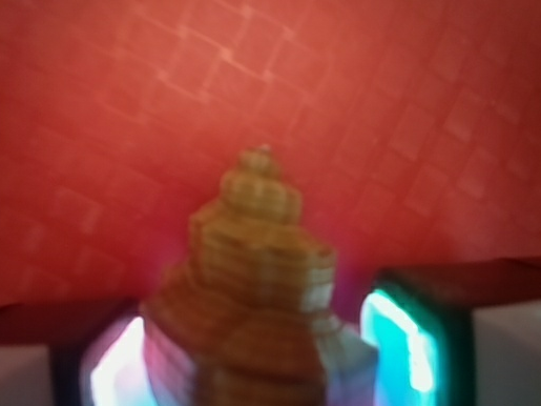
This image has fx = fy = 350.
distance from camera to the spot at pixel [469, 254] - 7.5 cm
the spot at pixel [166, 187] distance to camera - 6.5 cm
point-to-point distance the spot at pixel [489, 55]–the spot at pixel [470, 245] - 4.0 cm
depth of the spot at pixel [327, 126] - 6.8 cm
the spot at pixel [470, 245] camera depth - 7.4 cm
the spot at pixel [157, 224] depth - 6.6 cm
